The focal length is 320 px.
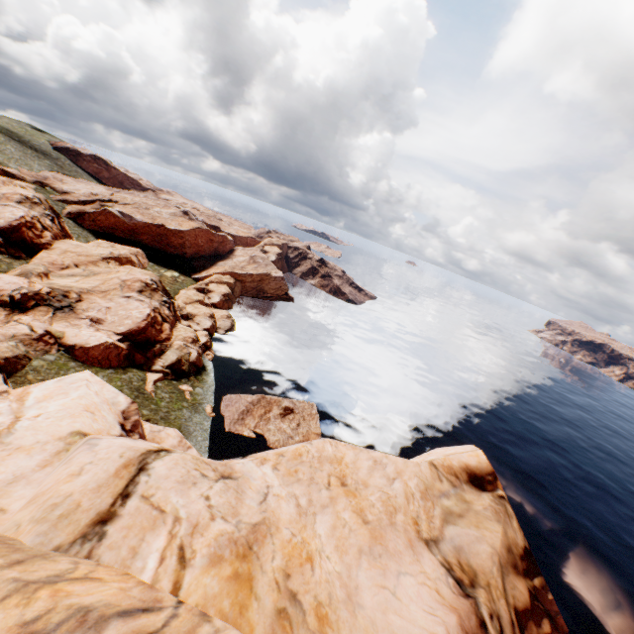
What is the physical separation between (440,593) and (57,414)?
43.5 feet

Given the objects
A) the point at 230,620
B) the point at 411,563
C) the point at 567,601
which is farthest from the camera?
the point at 567,601

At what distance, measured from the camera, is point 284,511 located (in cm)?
929

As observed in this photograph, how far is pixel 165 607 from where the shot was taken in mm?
4887

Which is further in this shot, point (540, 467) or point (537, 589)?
point (540, 467)

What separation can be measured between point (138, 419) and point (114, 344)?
27.5m

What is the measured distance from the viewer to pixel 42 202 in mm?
52406

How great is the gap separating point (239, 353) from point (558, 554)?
50802mm

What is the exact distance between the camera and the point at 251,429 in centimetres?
3947

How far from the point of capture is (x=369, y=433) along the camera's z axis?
46969mm

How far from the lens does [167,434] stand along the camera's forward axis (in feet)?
90.2

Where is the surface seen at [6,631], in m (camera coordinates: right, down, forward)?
(-3.94, 3.99, 4.02)

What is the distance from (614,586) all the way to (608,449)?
4712cm

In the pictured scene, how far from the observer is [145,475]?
26.1ft

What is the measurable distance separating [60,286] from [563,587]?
67.0 metres

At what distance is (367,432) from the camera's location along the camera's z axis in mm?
46938

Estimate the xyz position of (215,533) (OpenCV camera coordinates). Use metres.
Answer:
(-2.32, 4.96, 7.26)

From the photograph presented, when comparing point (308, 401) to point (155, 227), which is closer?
point (308, 401)

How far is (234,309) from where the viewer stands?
71312 millimetres

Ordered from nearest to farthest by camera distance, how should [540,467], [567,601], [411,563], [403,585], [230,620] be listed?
[230,620]
[403,585]
[411,563]
[567,601]
[540,467]

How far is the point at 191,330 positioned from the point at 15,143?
79.1 meters

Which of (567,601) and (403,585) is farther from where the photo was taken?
(567,601)

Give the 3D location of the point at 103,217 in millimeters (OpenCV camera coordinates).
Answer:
(-44236, -20630, 65688)
